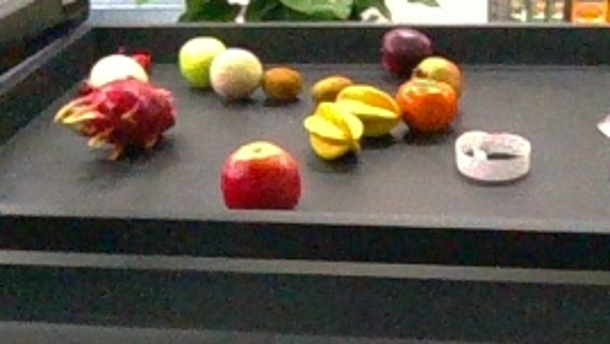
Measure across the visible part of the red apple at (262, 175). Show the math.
True size ≈ 9.1 cm
Endpoints: (221, 175), (299, 175)
Size in pixels = 299 − 221 = 78 px
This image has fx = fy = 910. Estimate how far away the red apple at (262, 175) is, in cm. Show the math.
Depth = focal length × true size ÷ size in pixels = 910 × 9.1 ÷ 78 = 106.2 cm
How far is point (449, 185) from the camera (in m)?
1.165
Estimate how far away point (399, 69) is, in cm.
153.0
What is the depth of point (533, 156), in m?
1.232
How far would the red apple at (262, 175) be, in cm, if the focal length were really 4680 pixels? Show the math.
Depth = focal length × true size ÷ size in pixels = 4680 × 9.1 ÷ 78 = 546.0 cm
